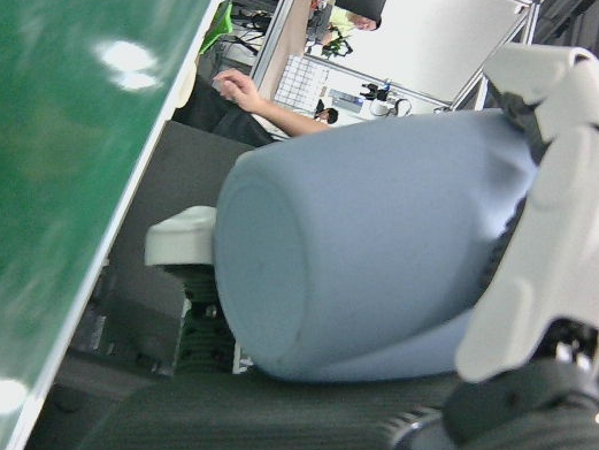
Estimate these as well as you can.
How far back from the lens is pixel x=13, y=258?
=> 18.0 cm
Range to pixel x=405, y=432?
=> 7.6 cm
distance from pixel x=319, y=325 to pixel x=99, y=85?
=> 15.7 cm
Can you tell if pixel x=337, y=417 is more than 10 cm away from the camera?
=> nope
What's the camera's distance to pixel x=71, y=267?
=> 23.1 cm
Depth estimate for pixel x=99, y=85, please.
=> 20.7 cm
